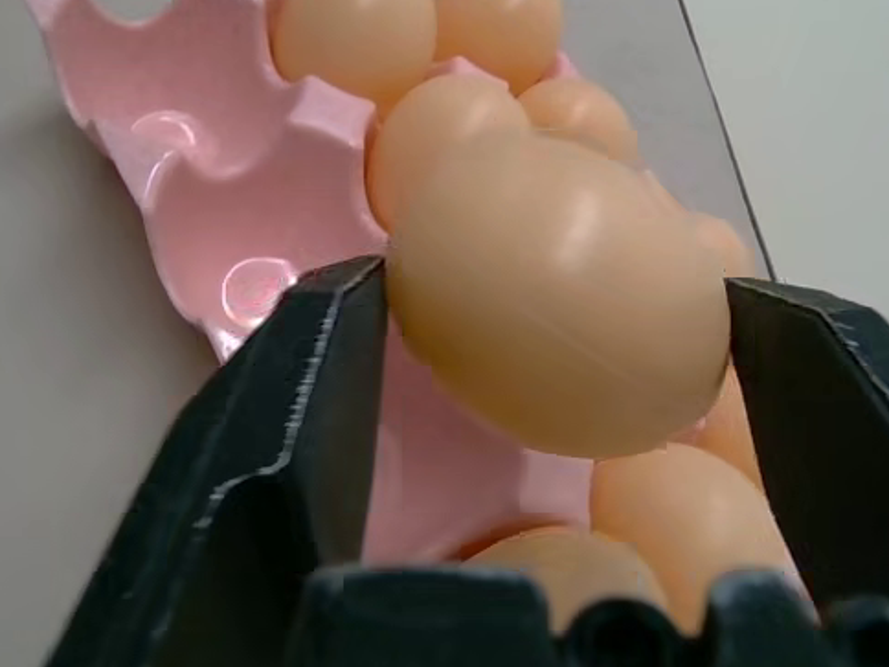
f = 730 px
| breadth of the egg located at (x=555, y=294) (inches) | 2 |
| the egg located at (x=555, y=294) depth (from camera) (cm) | 9 |
